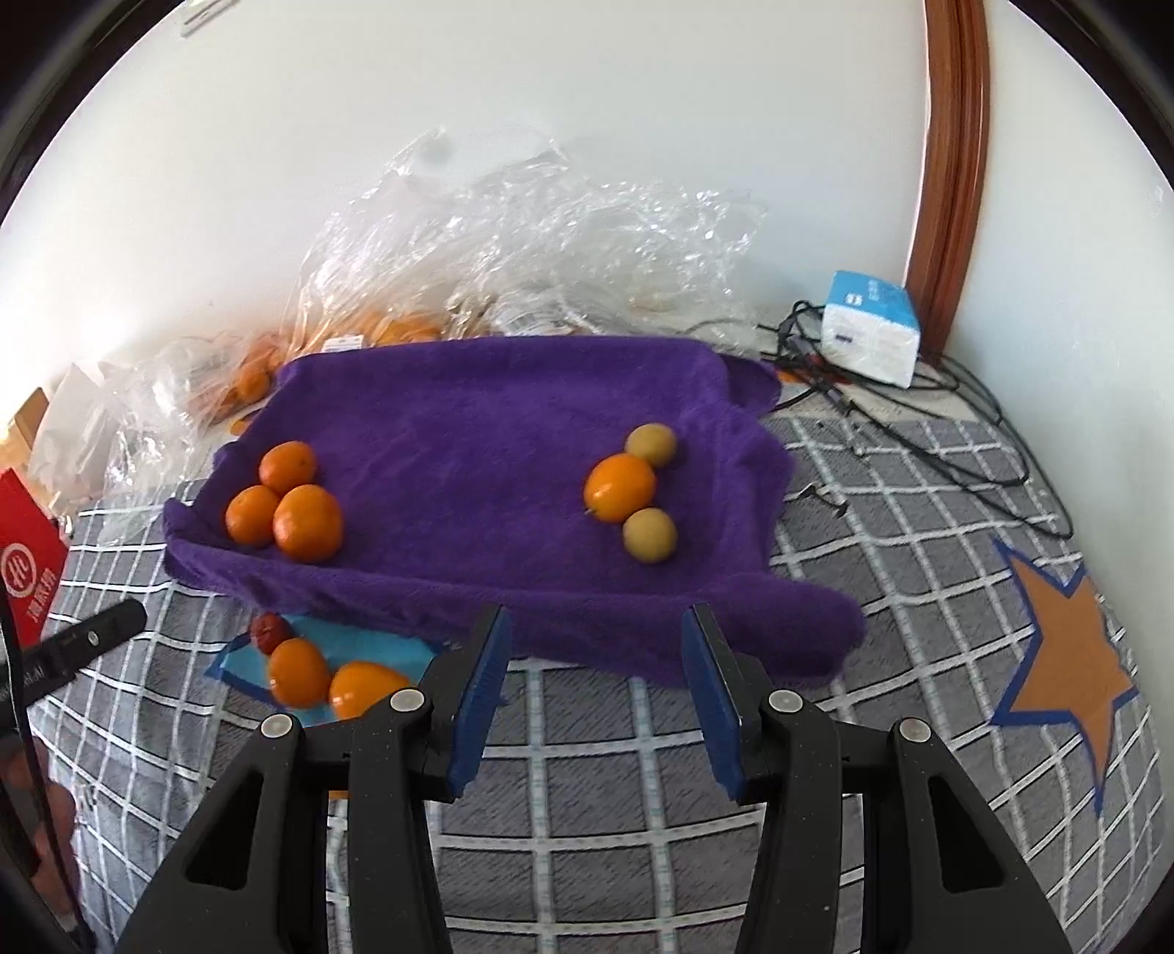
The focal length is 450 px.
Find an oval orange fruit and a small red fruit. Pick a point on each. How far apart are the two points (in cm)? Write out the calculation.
Oval orange fruit: at (621, 485), depth ≈ 21.6 cm
Small red fruit: at (271, 630), depth ≈ 17.3 cm
Offset across the image ≈ 18.5 cm
Depth offset = 21.6 − 17.3 = 4.3 cm
Straight-line distance = √(offset across the image² + depth offset²) = √(18.5² + 4.3²) = 19.0 cm
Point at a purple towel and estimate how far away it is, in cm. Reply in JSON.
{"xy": [458, 455], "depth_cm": 27.1}
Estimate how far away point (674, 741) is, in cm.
15.7
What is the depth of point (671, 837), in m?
0.130
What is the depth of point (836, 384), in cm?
32.7
